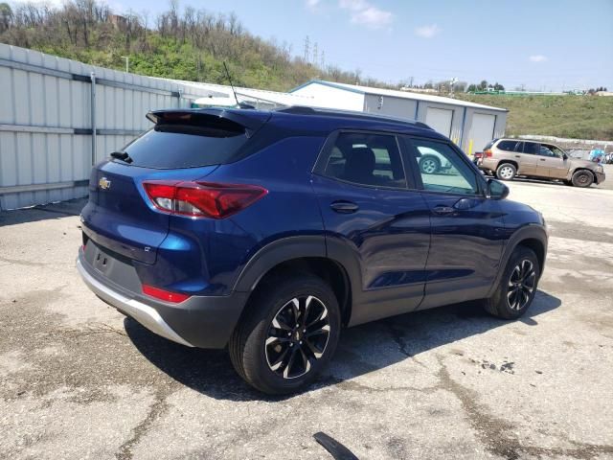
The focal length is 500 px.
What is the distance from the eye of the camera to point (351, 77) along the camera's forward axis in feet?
235

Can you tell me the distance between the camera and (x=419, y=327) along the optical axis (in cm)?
461

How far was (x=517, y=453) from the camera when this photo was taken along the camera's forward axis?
9.20 ft

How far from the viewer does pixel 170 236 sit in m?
2.73

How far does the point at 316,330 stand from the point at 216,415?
2.66 ft

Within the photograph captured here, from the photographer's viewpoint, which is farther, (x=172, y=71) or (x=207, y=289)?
(x=172, y=71)

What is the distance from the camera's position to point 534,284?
5.12 m

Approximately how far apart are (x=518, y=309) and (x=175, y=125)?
3732 millimetres

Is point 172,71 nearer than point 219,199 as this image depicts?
No

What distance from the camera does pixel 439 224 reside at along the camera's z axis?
153 inches

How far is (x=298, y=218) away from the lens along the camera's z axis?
297 cm

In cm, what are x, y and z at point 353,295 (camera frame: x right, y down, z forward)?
(33, 45, 341)

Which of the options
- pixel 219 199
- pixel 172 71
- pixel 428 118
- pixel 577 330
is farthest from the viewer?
pixel 172 71

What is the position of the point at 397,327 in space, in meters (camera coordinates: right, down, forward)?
(0.84, 0.89, 4.55)

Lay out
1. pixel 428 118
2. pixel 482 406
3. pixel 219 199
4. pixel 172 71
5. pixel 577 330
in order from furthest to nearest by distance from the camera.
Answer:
pixel 172 71
pixel 428 118
pixel 577 330
pixel 482 406
pixel 219 199

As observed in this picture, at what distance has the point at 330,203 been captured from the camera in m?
3.16

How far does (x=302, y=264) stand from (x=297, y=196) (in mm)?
462

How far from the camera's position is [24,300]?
177 inches

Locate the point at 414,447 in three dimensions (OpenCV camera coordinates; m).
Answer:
(0.61, 1.22, 2.79)

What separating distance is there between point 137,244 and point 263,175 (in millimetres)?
828

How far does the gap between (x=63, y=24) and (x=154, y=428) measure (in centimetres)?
5536

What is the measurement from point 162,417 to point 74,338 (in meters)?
1.34

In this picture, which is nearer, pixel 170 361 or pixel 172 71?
pixel 170 361
